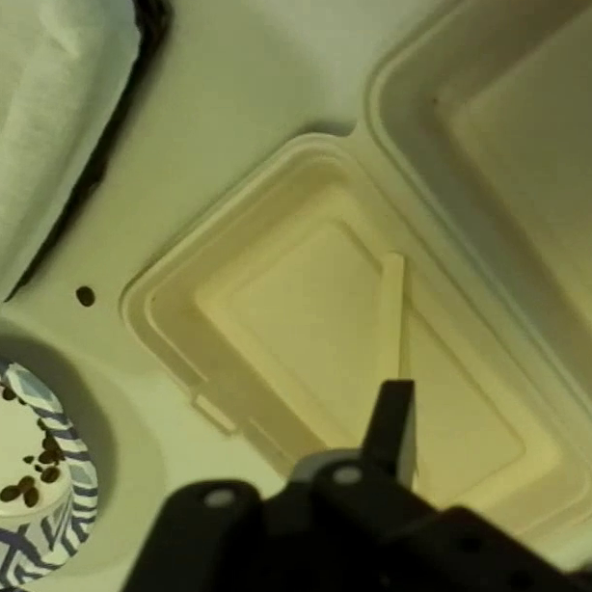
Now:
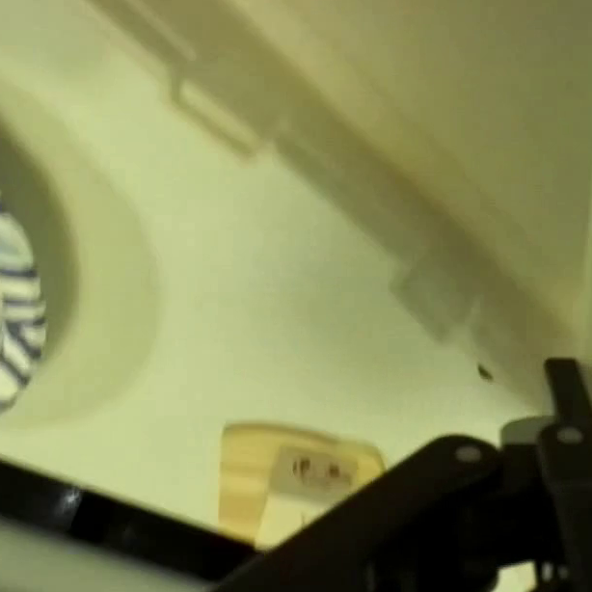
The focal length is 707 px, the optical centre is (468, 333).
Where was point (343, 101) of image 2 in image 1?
[293, 403]
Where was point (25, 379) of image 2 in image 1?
[73, 552]
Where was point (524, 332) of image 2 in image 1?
hidden
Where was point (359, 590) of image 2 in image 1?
on the gripper
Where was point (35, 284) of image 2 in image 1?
[94, 497]
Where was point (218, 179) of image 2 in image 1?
[213, 436]
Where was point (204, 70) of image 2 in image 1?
[214, 392]
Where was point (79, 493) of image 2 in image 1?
out of view
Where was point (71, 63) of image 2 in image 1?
[139, 369]
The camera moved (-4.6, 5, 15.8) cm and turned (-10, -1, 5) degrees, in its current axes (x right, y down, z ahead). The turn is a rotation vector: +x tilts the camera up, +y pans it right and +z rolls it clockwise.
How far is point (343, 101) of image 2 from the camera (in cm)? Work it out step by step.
Same point in image 1: (293, 403)
Lens distortion: small
Without the rotation = (293, 403) rotated by (10, 1, -5) degrees = (308, 294)
Disparity in y = 294 - 101 = 193 px
Pixels from centre = 294 - 333 = -39 px
Depth = (focal length * move down - pixels from centre * move ahead) / disparity = (707 * 5 - (-39) * 15.8) / 193 = (3535 - (-616.2)) / 193 = 4151.2 / 193 = 21.5 cm
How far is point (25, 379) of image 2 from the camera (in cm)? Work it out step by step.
Same point in image 1: (73, 552)
Lens distortion: small
Without the rotation = (73, 552) rotated by (10, 1, -5) degrees = (119, 452)
Disparity in x = 119 - 25 = 94 px
Pixels from centre = 119 - 468 = -349 px
Depth = (focal length * move right - pixels from centre * move ahead) / disparity = (707 * (-4.6) - (-349) * 15.8) / 94 = (-3252.2 - (-5514.2)) / 94 = 2262 / 94 = 24.1 cm
